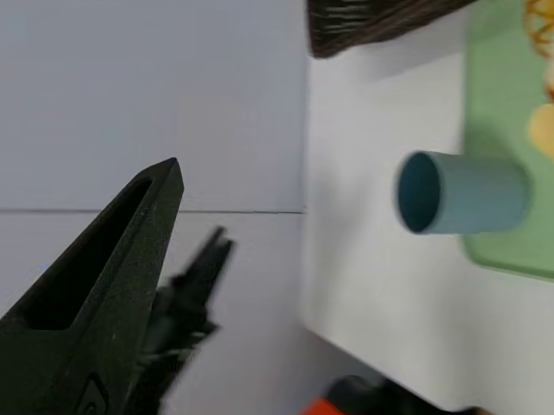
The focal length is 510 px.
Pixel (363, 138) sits 72 cm from the camera.
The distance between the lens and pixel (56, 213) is 77 cm.
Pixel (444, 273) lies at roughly 55 cm from the camera.
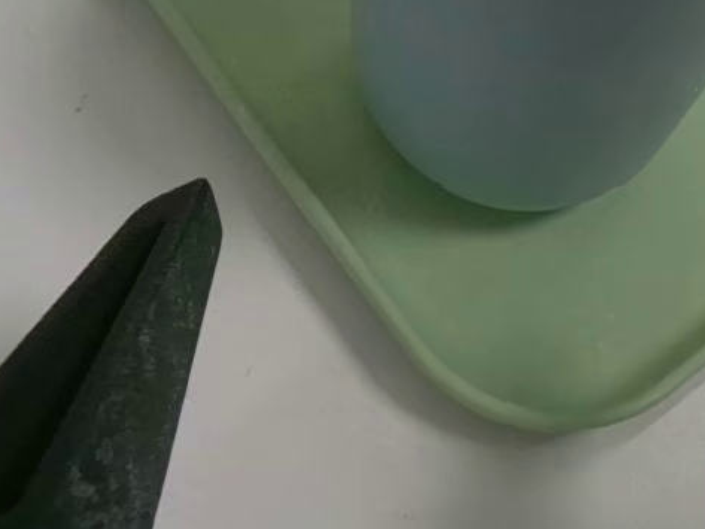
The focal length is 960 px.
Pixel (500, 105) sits 15 cm from the camera.
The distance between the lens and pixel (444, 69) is 15 cm.
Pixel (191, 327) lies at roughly 12 cm from the camera.
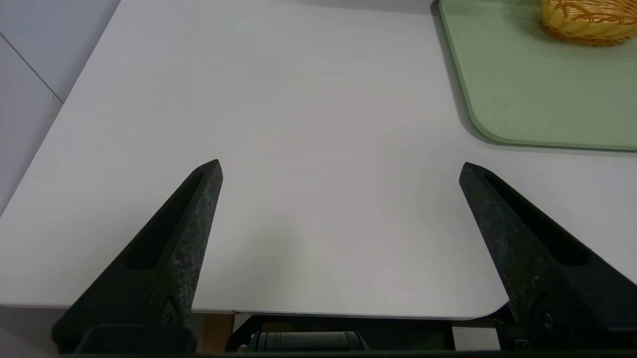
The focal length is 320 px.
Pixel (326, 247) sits 26 cm from the camera.
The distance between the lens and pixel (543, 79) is 38 cm.
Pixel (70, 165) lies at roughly 29 cm from the camera.
